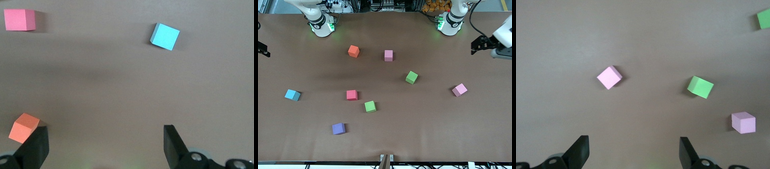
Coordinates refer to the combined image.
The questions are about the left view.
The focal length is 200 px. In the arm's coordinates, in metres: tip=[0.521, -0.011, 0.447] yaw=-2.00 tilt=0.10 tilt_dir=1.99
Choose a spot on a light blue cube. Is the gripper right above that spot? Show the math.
Light blue cube: pixel (165, 36)
Spot straight below the gripper: (124, 48)
Error right in the picture ~ 0.115 m
Error up in the picture ~ 0.042 m
Picture right, in the arm's axes = (cos(yaw), sin(yaw)) = (cos(-2.00), sin(-2.00)) = (-0.416, -0.909)
Picture up, in the arm's axes = (-sin(yaw), cos(yaw)) = (0.909, -0.416)
Move = error right * picture right + error up * picture up = 0.115 * (-0.416, -0.909) + 0.042 * (0.909, -0.416) = (-0.010, -0.122) m
Target = tip + move = (0.521, -0.011) + (-0.010, -0.122) = (0.511, -0.133) m
Length of the move = sqrt((-0.010)**2 + (-0.122)**2) = 0.122 m
Lined up (within 0.02 m)? 0.122 >= 0.02, so no
